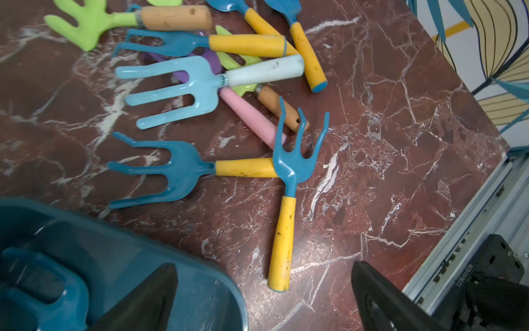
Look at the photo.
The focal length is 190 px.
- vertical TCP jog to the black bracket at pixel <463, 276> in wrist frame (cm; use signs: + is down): 19
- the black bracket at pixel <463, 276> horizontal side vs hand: right
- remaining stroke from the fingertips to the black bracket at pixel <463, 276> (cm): 12
